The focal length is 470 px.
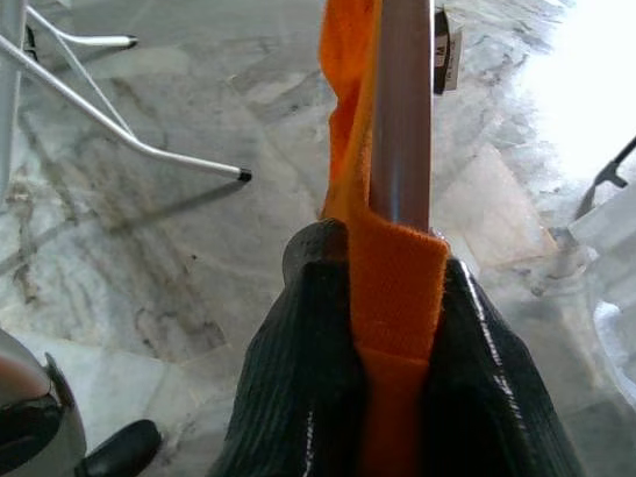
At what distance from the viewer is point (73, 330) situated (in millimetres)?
828

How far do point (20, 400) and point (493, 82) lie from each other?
1304 millimetres

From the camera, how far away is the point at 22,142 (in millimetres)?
1043

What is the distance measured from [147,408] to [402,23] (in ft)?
2.608

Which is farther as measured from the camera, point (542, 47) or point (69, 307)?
point (542, 47)

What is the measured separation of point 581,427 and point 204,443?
63.4 centimetres

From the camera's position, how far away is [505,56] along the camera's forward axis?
1380 millimetres

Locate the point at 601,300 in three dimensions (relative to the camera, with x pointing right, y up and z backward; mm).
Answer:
(518, -114, -850)

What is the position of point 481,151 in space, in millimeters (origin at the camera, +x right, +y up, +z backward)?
(402, 212, -1151)

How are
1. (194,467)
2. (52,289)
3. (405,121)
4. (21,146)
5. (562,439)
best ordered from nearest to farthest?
1. (562,439)
2. (405,121)
3. (194,467)
4. (52,289)
5. (21,146)

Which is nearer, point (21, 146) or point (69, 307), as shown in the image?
point (69, 307)

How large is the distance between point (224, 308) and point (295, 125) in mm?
492

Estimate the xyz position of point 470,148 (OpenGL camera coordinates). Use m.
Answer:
(0.374, 0.221, -1.151)

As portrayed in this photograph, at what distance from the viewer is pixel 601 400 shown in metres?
0.836

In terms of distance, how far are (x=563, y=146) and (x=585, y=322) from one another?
49.6 centimetres

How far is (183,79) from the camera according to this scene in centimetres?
119.2

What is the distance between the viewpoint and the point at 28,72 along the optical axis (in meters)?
0.666

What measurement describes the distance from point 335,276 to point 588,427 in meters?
0.933

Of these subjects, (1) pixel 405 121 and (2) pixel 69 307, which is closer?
(1) pixel 405 121

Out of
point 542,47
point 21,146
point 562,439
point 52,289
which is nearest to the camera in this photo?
point 562,439

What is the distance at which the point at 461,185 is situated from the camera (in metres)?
1.083

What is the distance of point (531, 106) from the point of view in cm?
126.6

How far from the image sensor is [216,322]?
0.851 metres
